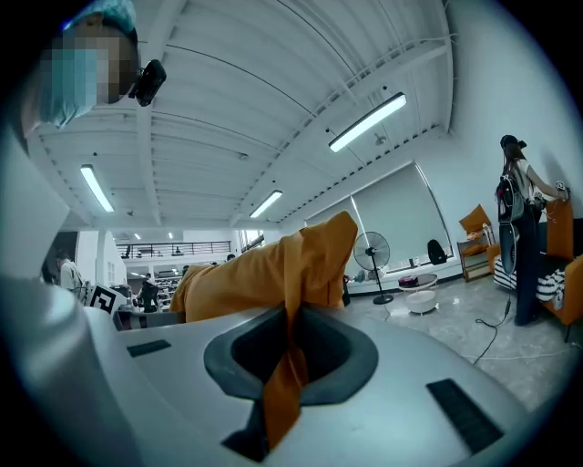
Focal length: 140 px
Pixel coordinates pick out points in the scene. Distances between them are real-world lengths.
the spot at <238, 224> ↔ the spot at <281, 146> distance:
9.3ft
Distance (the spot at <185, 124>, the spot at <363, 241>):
11.8ft
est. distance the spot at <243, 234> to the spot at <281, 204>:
10.6ft
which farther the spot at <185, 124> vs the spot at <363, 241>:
the spot at <363, 241>
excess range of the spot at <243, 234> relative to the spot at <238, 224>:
7.2ft
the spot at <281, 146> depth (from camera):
6.3ft
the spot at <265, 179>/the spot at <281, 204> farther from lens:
the spot at <281, 204>
